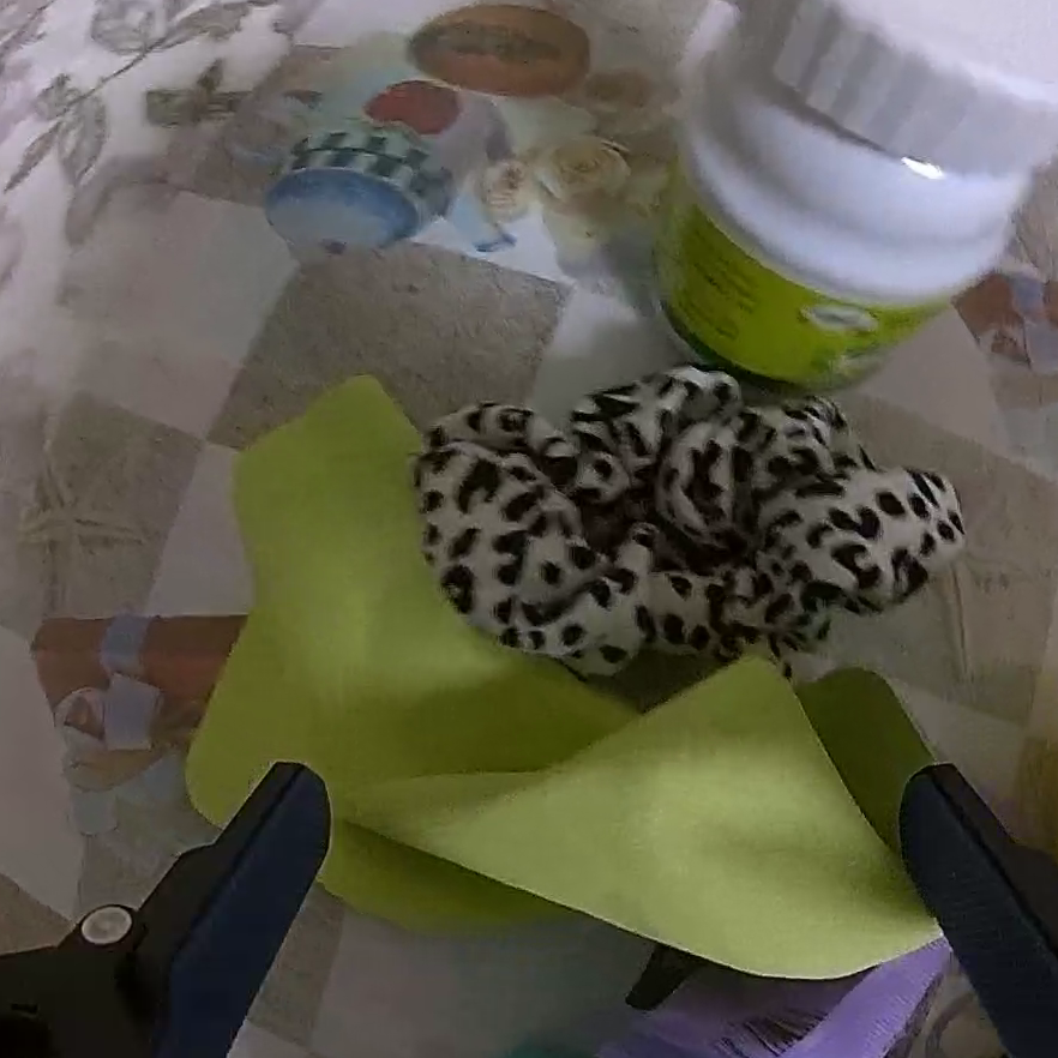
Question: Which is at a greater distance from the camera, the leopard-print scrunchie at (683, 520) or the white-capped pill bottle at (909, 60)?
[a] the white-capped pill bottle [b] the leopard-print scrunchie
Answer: b

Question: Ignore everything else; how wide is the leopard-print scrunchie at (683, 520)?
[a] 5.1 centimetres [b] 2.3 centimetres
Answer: a

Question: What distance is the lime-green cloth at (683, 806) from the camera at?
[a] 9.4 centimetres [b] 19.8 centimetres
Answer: a

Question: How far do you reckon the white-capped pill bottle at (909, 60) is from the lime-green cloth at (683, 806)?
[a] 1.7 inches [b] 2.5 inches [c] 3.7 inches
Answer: c

